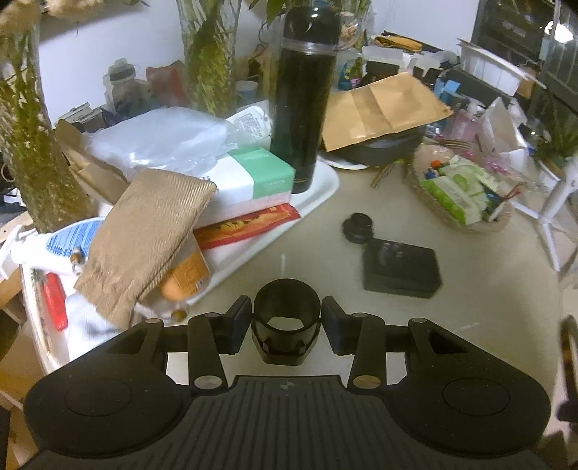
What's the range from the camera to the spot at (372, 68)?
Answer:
49.1 centimetres
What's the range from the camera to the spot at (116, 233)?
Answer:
18.5 centimetres
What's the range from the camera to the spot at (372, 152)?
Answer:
37.5 centimetres
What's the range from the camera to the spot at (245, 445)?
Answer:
4.1 centimetres
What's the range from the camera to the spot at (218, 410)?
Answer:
5.0 centimetres
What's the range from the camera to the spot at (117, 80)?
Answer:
46.4 centimetres
